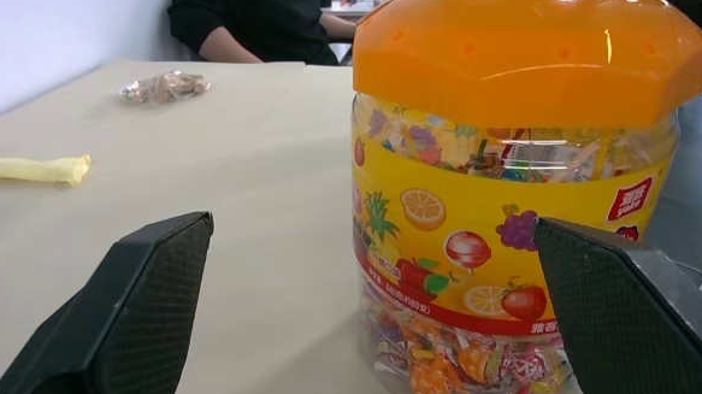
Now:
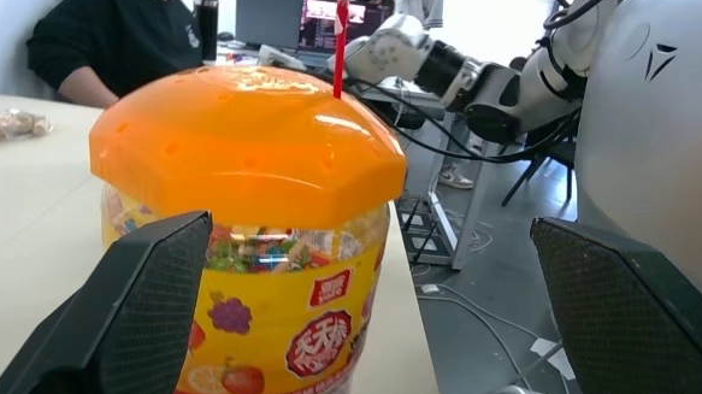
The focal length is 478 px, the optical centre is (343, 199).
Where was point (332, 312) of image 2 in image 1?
[625, 228]
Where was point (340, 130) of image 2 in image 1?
[651, 10]
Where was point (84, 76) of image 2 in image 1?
[220, 36]
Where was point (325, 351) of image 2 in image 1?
hidden
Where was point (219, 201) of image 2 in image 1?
[527, 101]
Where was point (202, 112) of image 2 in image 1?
[488, 7]
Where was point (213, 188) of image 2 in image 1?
[524, 86]
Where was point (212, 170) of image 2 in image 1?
[522, 66]
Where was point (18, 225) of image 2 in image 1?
[208, 174]
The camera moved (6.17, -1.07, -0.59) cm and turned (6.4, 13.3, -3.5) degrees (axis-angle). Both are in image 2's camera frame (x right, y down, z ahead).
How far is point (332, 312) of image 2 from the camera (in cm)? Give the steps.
Match in image 1: (625, 228)
Lens distortion: small
Corrected for the turn = (625, 228) rotated by (-6.4, -13.3, 3.5) degrees = (491, 289)
Disparity in x = 491 - 332 = 159 px
Pixels from centre = 491 - 343 = 148 px
Depth = (focal length * move right - pixels from centre * move ahead) / disparity = (478 * 6.17 - 148 * (-0.59)) / 159 = (2949.26 - (-87.32)) / 159 = 3036.58 / 159 = 19.1 cm
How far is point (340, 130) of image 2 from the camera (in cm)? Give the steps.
Match in image 1: (651, 10)
Lens distortion: small
Corrected for the turn = (651, 10) rotated by (-6.4, -13.3, 3.5) degrees = (513, 99)
Disparity in x = 513 - 340 = 173 px
Pixels from centre = 513 - 343 = 170 px
Depth = (focal length * move right - pixels from centre * move ahead) / disparity = (478 * 6.17 - 170 * (-0.59)) / 173 = (2949.26 - (-100.3)) / 173 = 3049.56 / 173 = 17.6 cm
